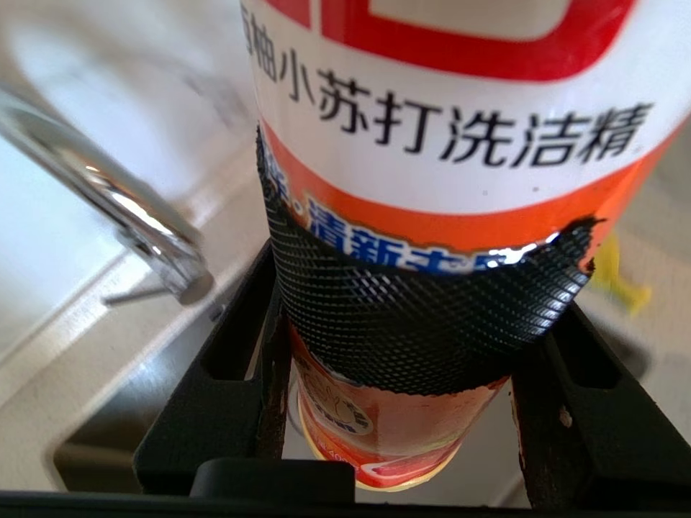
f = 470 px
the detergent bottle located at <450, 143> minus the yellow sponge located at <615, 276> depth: -41.4 centimeters
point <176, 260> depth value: 51.2 centimeters
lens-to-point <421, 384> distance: 8.8 centimeters
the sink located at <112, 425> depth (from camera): 55.9 centimeters
